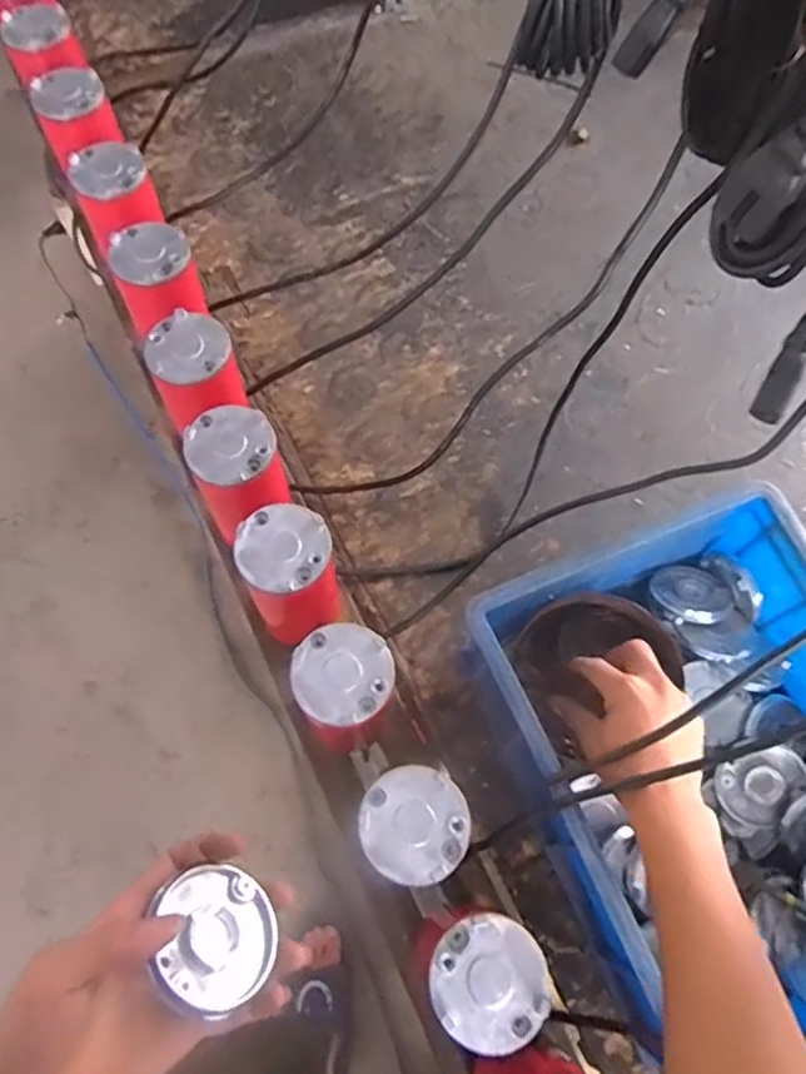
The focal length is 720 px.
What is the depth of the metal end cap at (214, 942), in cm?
39.6
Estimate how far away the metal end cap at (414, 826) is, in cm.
49.2
